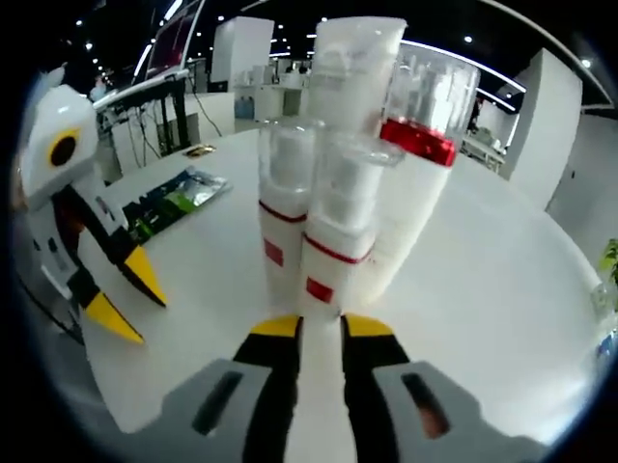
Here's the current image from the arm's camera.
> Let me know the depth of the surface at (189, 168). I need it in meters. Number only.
0.286
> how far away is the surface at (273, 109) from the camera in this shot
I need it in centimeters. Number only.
310.2
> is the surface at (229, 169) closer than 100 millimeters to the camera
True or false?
false
